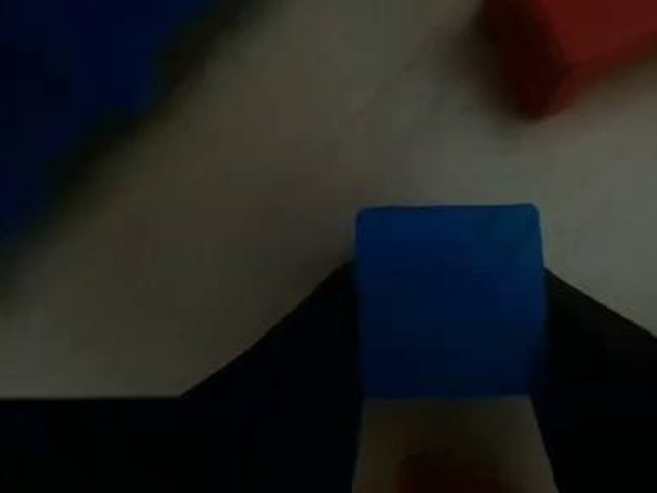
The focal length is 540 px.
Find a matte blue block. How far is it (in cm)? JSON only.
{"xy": [450, 262], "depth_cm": 8.4}
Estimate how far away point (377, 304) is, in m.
0.084
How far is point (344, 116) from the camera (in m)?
0.123
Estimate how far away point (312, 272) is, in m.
0.116
